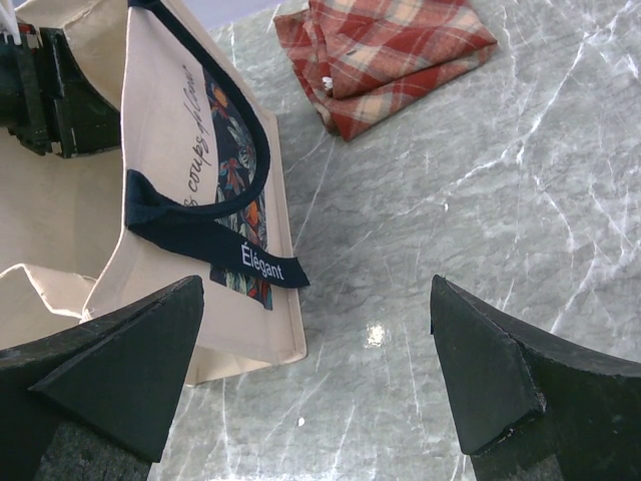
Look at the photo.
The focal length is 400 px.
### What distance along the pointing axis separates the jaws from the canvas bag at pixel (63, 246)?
14.1 centimeters

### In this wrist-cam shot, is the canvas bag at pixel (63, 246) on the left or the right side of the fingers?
left

